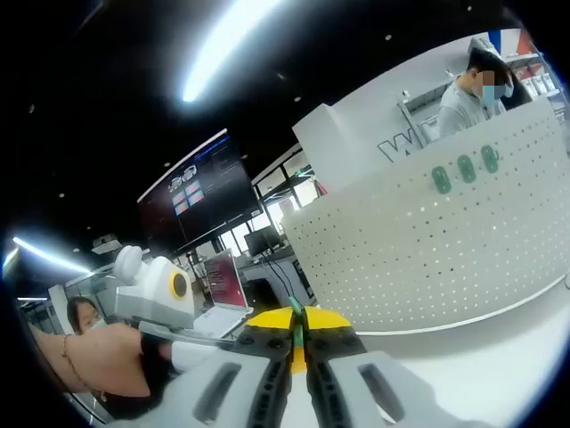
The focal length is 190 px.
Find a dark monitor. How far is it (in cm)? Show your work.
Location: (262, 240)
Endpoints: (247, 246), (277, 234)
Span in the image = sqrt((277 - 247)^2 + (246 - 234)^2) = 32 px
Actual span ≈ 54.1 cm
Distance from the camera = focal length * actual span / span in the image = 190 * 54.1 / 32 = 321.2 cm
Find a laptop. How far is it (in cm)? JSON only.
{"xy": [230, 311], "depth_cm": 68.0}
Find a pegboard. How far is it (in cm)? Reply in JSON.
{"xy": [398, 256], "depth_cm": 31.2}
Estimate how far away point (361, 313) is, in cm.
39.8
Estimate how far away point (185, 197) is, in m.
0.64
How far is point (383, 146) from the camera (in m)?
2.41
